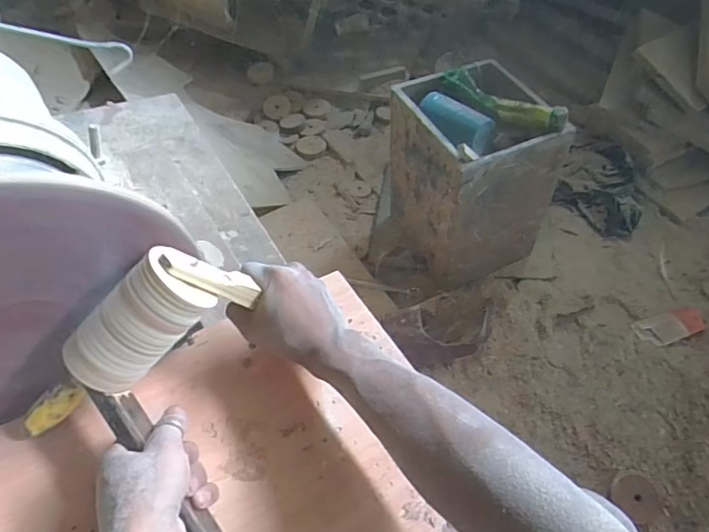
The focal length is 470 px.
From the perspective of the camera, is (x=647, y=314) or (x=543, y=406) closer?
(x=543, y=406)

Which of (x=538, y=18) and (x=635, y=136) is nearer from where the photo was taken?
(x=635, y=136)

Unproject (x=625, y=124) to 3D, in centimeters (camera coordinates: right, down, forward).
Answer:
(68.2, -35.7, 113.6)

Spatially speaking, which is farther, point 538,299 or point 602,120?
point 602,120

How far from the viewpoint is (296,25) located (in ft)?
4.108

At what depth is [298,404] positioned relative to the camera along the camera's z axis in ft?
1.489

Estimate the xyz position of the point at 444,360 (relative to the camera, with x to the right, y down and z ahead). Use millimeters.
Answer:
(149, 156, 771)

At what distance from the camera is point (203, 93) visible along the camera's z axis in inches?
49.87

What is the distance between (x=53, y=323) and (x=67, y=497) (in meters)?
0.138

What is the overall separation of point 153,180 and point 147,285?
0.357m

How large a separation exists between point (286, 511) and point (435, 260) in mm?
544

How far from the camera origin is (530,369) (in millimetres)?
795

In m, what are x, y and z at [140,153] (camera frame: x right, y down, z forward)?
(-0.304, -0.161, 0.706)

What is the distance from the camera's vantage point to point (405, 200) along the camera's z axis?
89.7cm

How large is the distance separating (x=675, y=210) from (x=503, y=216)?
0.639 m

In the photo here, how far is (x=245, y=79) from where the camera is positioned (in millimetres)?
1357

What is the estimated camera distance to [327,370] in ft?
1.294

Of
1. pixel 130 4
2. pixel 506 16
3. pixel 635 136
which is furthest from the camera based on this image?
pixel 506 16

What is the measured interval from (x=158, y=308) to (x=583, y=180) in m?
1.093

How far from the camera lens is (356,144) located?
1198mm

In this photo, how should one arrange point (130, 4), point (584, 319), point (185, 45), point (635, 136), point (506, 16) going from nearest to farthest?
point (584, 319) → point (635, 136) → point (185, 45) → point (130, 4) → point (506, 16)

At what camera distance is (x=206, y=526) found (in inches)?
14.16

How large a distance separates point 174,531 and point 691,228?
4.107 ft
